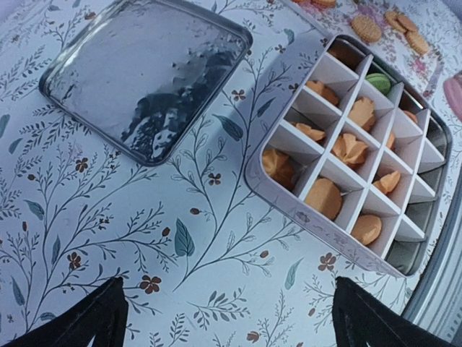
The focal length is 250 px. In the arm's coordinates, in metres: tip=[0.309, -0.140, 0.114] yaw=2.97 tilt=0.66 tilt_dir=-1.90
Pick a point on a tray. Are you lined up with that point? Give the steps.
Tray: pixel (145, 69)
Spot straight below the gripper: (215, 257)
Offset right in the image ≈ -0.073 m
Offset up in the image ≈ 0.181 m
Image right, in the arm's axes = (cos(yaw), sin(yaw)) = (cos(2.97), sin(2.97)) = (-0.985, 0.171)
Image up, in the arm's axes = (-sin(yaw), cos(yaw)) = (-0.171, -0.985)
Move = offset right × image right + offset up × image up = -0.073 × (-0.985, 0.171) + 0.181 × (-0.171, -0.985) = (0.041, -0.191) m
New position = tip + move = (0.309, -0.140) + (0.041, -0.191) = (0.350, -0.331) m
Distance to move = √(0.041² + (-0.191)²) = 0.195 m
Lined up (within 0.02 m)? 0.195 ≥ 0.02, so no
